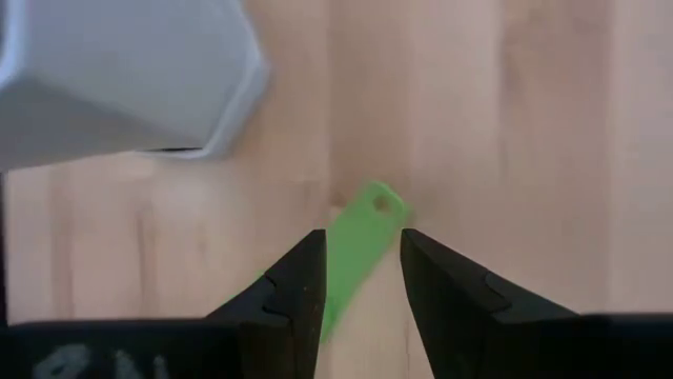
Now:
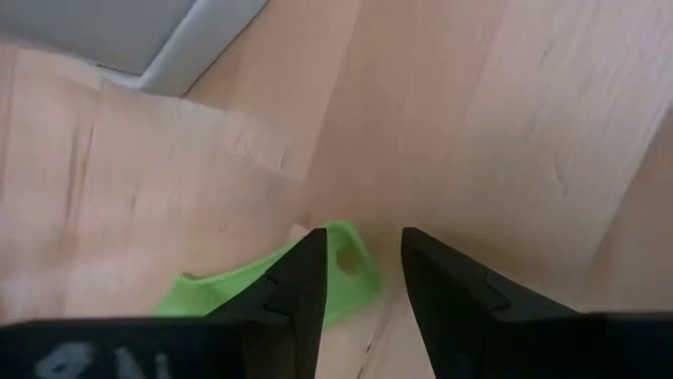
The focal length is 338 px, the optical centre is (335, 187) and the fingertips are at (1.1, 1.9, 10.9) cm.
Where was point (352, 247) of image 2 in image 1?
[384, 194]
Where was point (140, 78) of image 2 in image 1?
[203, 149]
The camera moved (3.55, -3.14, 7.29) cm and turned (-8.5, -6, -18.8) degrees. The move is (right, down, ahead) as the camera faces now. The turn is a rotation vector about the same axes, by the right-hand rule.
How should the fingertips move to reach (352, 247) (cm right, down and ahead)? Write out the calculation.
In image 1: (384, 194)
Lens distortion: small
Without the rotation = (384, 194) rotated by (8.5, 6, 18.8) degrees = (424, 166)
Shift in y = 166 - 247 = -81 px
Pixels from centre = 166 - 187 = -21 px
Depth = (focal length * move down - pixels from centre * move ahead) / shift = (338 * (-3.14) - (-21) * 7.29) / (-81) = (-1061.32 - (-153.09)) / (-81) = -908.23 / (-81) = 11.2 cm
Right of the camera = (x - centre x) * depth / focal length = (352 - 335) * 11.2 / 338 = 0.6 cm
Down from the camera = (y - centre y) * depth / focal length = (247 - 187) * 11.2 / 338 = 2.0 cm
From the fingertips = (right, down, depth) - fingertips = (0.6, 2.0, 11.2) - (1.1, 1.9, 10.9) = (-0.5, 0.1, 0.3) cm
If I closed now, would that point be between the fingertips? yes
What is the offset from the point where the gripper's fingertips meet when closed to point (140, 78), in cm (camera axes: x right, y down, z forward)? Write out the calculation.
In image 1: (203, 149)
Lens distortion: small
Without the rotation = (203, 149) rotated by (8.5, 6, 18.8) degrees = (265, 64)
Shift in x = 265 - 140 = 125 px
Pixels from centre = 265 - 335 = -70 px
Depth = (focal length * move right - pixels from centre * move ahead) / shift = (338 * 3.55 - (-70) * 7.29) / 125 = (1199.9 - (-510.3)) / 125 = 1710.2 / 125 = 13.7 cm
Right of the camera = (x - centre x) * depth / focal length = (140 - 335) * 13.7 / 338 = -7.9 cm
Down from the camera = (y - centre y) * depth / focal length = (78 - 187) * 13.7 / 338 = -4.4 cm
From the fingertips = (right, down, depth) - fingertips = (-7.9, -4.4, 13.7) - (1.1, 1.9, 10.9) = (-9.0, -6.3, 2.8) cm
If I closed now, would that point be between the fingertips? no
